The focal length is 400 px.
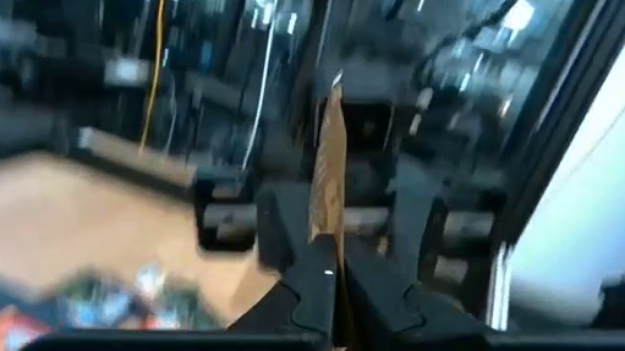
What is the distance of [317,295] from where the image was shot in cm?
7.0

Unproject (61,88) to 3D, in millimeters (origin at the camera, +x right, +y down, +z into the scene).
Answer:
(-1874, -649, 2886)

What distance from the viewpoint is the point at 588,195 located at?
2694 millimetres

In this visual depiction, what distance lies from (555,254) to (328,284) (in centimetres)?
327.3

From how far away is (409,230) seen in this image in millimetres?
216

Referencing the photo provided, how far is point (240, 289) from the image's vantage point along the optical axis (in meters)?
0.47

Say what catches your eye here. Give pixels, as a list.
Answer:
- sachet [329, 170]

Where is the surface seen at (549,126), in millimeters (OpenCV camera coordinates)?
(328, -67, 558)

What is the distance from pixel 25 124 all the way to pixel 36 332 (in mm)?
3137

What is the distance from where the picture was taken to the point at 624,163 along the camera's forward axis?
2607 millimetres

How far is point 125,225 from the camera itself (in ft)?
1.70

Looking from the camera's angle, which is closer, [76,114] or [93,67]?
[93,67]

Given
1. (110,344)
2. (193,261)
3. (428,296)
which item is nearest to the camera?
(110,344)

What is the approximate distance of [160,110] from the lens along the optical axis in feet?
7.81

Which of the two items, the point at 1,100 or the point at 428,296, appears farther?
the point at 1,100

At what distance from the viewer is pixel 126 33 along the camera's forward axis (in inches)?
112.88

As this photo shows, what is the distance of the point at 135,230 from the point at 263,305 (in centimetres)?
50.5
